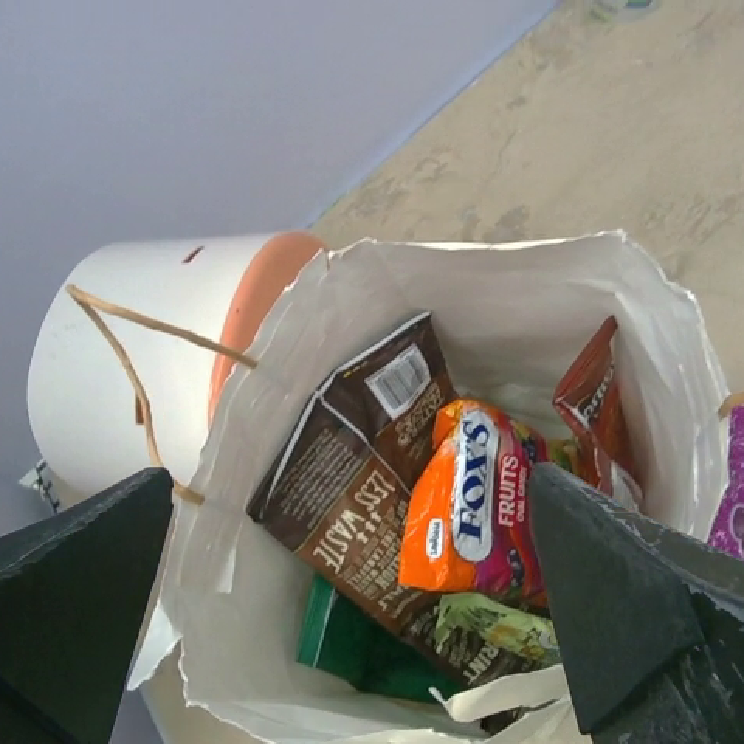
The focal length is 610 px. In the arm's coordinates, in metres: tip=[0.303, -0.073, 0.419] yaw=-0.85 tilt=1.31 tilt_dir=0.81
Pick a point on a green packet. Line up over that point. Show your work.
Green packet: at (344, 634)
Spot straight below the gripper: (499, 595)
Error right in the image ≈ -0.097 m
Error up in the image ≈ -0.019 m
Image right, in the arm's axes = (cos(yaw), sin(yaw)) = (cos(-0.85), sin(-0.85)) = (0.660, -0.751)
Image up, in the arm's axes = (-sin(yaw), cos(yaw)) = (0.751, 0.660)
Move = error right × image right + error up × image up = -0.097 × (0.660, -0.751) + (-0.019) × (0.751, 0.660) = (-0.078, 0.060) m
Goal = tip + move = (0.303, -0.073) + (-0.078, 0.060) = (0.225, -0.013) m
Length of the move = √((-0.078)² + 0.060²) = 0.098 m
Lined up already (within 0.02 m)? 0.098 ≥ 0.02, so no
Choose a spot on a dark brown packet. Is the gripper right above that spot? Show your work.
Dark brown packet: at (344, 496)
Spot straight below the gripper: (499, 595)
Error right in the image ≈ -0.079 m
Error up in the image ≈ 0.054 m
Image right, in the arm's axes = (cos(yaw), sin(yaw)) = (cos(-0.85), sin(-0.85)) = (0.660, -0.751)
Image up, in the arm's axes = (-sin(yaw), cos(yaw)) = (0.751, 0.660)
Move = error right × image right + error up × image up = -0.079 × (0.660, -0.751) + 0.054 × (0.751, 0.660) = (-0.012, 0.095) m
Goal = tip + move = (0.303, -0.073) + (-0.012, 0.095) = (0.291, 0.022) m
Length of the move = √((-0.012)² + 0.095²) = 0.096 m
Lined up (within 0.02 m)? 0.096 ≥ 0.02, so no
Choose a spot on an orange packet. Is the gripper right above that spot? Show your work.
Orange packet: at (475, 496)
Spot straight below the gripper: (499, 595)
Error right in the image ≈ -0.007 m
Error up in the image ≈ 0.056 m
Image right, in the arm's axes = (cos(yaw), sin(yaw)) = (cos(-0.85), sin(-0.85)) = (0.660, -0.751)
Image up, in the arm's axes = (-sin(yaw), cos(yaw)) = (0.751, 0.660)
Move = error right × image right + error up × image up = -0.007 × (0.660, -0.751) + 0.056 × (0.751, 0.660) = (0.037, 0.042) m
Goal = tip + move = (0.303, -0.073) + (0.037, 0.042) = (0.340, -0.031) m
Length of the move = √(0.037² + 0.042²) = 0.056 m
Lined up (within 0.02 m)? 0.056 ≥ 0.02, so no
